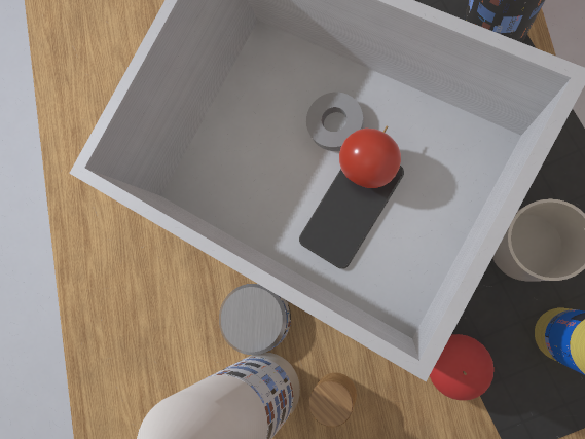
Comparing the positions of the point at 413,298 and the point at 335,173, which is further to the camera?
the point at 335,173

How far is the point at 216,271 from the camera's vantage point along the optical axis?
0.636 meters

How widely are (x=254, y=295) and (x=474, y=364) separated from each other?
0.842 ft

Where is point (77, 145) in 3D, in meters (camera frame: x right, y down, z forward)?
(-0.309, -0.107, 0.704)

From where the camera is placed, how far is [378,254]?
59.1 centimetres

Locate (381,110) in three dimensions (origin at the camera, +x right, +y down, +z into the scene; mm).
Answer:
(113, -138, 614)

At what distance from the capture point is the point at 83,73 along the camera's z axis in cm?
71.7

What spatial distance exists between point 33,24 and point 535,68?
70.7 cm

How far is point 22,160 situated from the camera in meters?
1.643

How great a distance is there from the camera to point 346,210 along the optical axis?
598mm

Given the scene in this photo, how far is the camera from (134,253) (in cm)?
66.4

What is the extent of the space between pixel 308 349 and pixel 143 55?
38.5 centimetres

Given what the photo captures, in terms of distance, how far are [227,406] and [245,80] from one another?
43.3 centimetres

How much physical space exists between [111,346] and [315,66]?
462 millimetres

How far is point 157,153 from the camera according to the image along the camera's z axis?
60.5cm

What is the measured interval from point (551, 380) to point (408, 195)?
0.262 m

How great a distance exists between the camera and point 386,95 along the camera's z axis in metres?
0.615

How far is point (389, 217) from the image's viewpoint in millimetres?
595

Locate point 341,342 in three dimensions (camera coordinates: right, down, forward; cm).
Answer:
(6.0, 15.1, 59.1)
